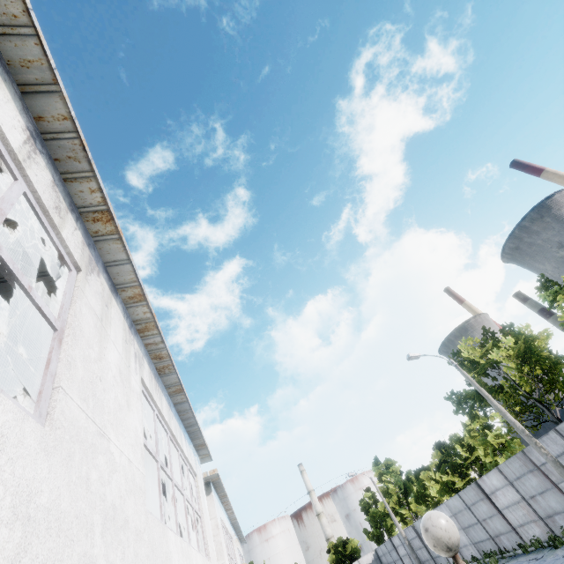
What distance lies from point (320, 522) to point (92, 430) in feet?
278

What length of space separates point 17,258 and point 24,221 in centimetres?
66

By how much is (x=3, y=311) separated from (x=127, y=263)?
2.12m

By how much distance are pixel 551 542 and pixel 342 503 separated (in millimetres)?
69476

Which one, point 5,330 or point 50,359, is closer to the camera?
point 50,359

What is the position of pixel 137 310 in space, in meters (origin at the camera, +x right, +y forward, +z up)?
(-2.77, 5.39, -0.55)

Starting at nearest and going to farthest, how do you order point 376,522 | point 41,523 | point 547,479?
point 41,523
point 547,479
point 376,522

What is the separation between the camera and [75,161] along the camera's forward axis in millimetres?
3641

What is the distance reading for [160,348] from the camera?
6.21 metres

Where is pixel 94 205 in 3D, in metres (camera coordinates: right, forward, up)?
(-2.68, 4.03, 1.09)

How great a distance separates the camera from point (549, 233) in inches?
2968

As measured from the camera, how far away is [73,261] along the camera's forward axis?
3.45 m

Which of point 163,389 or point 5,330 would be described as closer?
point 5,330

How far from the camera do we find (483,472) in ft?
79.0

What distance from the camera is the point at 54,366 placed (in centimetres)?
249

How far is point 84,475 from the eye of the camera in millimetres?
2396

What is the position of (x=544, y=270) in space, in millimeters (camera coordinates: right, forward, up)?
(73387, 78938, 3083)

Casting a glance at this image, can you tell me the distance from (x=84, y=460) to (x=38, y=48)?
410 cm

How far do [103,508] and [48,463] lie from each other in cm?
100

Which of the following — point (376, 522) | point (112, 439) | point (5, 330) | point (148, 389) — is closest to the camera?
point (112, 439)

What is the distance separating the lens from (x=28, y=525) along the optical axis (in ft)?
5.46

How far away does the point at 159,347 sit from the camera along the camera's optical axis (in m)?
6.18

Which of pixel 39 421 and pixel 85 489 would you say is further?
pixel 85 489
